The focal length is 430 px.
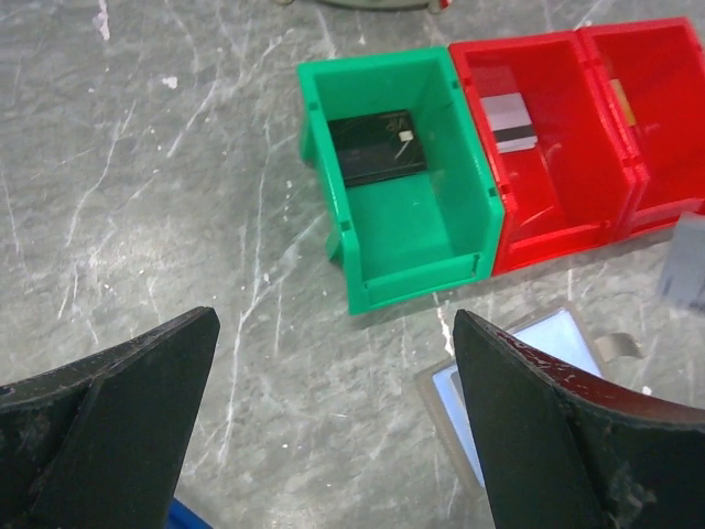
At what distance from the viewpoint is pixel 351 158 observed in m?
0.38

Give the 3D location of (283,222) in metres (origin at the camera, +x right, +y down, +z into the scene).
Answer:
(-0.057, -0.038, 0.362)

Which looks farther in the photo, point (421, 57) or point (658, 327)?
point (658, 327)

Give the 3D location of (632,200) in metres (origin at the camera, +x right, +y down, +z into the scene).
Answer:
(0.228, -0.054, 0.346)

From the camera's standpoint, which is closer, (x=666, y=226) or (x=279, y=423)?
(x=279, y=423)

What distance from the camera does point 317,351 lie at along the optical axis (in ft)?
1.13

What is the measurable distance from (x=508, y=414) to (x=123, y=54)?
41.5 centimetres

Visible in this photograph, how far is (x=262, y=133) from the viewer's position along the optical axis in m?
0.38

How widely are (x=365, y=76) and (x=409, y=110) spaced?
0.08m

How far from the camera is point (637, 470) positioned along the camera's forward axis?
60 millimetres

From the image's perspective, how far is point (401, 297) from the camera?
1.088ft

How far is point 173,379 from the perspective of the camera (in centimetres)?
11.9

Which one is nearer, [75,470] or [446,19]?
[75,470]

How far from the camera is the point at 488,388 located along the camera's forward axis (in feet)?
0.39

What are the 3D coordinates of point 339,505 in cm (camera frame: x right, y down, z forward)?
(-0.9, 18.0, 32.4)

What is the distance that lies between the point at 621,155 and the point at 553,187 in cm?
7.6

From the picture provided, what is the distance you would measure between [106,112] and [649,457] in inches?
16.31

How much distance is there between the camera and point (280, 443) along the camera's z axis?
1.070ft

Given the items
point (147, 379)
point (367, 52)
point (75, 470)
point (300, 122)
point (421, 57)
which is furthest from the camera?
point (367, 52)

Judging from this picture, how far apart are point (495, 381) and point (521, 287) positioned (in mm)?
297

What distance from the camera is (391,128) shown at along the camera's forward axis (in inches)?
15.24

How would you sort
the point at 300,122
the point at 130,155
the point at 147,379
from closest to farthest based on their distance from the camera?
the point at 147,379, the point at 130,155, the point at 300,122

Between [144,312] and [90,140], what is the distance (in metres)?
0.15
